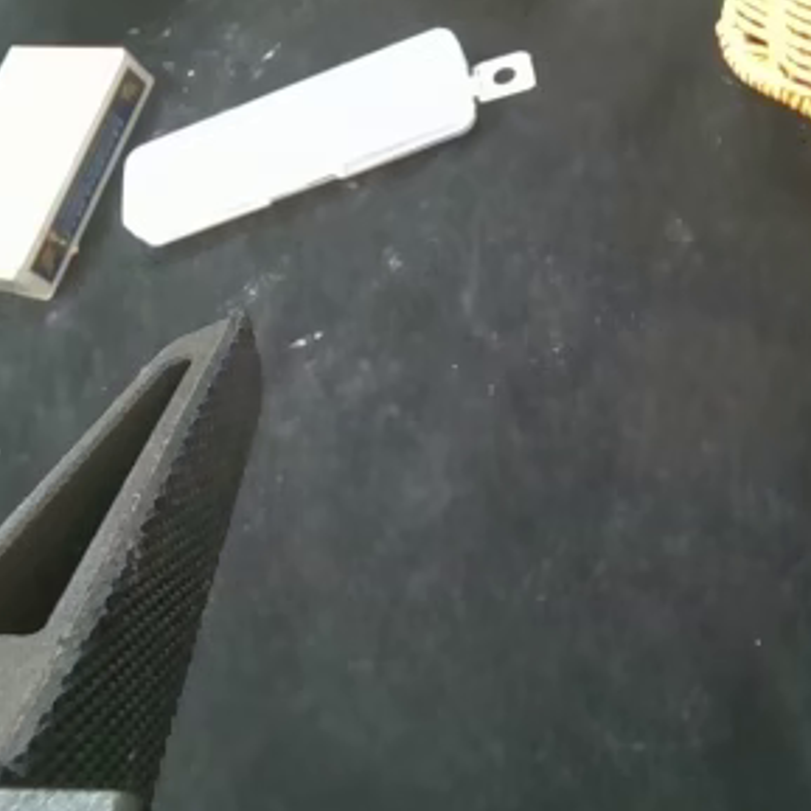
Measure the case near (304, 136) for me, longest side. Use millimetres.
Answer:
146 mm
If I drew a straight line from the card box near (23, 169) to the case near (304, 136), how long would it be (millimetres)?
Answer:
113 mm
